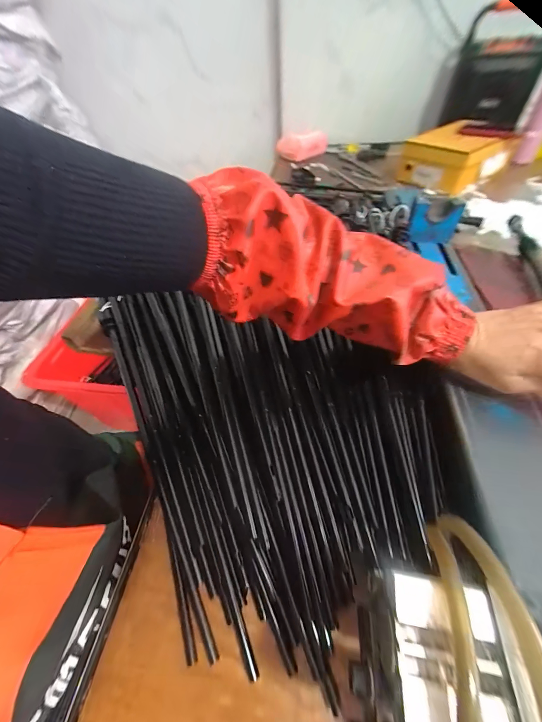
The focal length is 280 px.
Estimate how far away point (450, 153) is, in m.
0.746
